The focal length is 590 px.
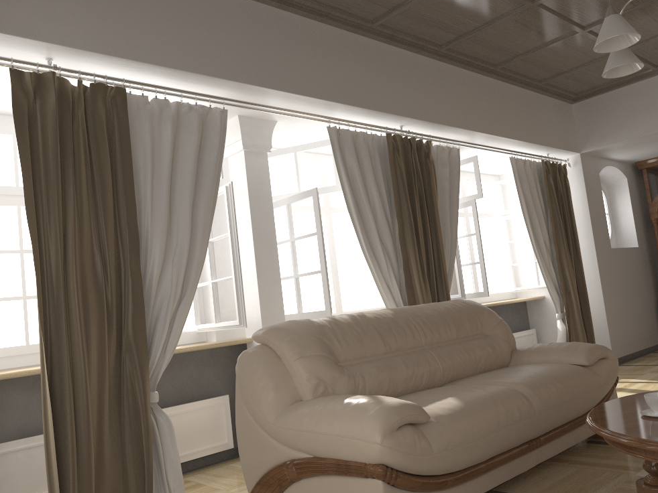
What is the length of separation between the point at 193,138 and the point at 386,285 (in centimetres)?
174

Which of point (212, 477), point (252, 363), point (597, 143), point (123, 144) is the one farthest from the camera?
point (597, 143)

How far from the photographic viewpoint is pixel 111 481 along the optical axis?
2.80m

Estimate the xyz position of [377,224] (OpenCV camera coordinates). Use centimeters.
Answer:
(36, -17, 439)

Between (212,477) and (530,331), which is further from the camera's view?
(530,331)

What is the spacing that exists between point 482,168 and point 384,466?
16.6 feet

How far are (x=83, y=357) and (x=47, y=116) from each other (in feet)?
3.74

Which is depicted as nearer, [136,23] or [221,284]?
[136,23]

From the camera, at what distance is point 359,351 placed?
2.97 metres

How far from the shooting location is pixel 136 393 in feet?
9.58

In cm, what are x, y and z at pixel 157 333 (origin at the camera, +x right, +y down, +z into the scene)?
(-89, 45, 309)

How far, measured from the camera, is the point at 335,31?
4102mm

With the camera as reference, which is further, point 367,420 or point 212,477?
point 212,477

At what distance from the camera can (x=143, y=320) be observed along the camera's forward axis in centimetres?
298

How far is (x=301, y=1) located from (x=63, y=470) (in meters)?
2.96

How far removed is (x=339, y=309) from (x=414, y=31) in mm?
2308

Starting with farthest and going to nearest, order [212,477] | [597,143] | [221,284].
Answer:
1. [597,143]
2. [221,284]
3. [212,477]

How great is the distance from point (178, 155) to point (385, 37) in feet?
6.28

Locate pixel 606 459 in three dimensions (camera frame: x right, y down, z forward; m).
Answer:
(1.43, 1.10, 3.05)

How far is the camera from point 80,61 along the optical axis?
2987 mm

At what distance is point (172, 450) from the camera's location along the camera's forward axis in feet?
9.92

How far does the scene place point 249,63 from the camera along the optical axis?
11.6 ft

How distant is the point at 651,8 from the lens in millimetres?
4483
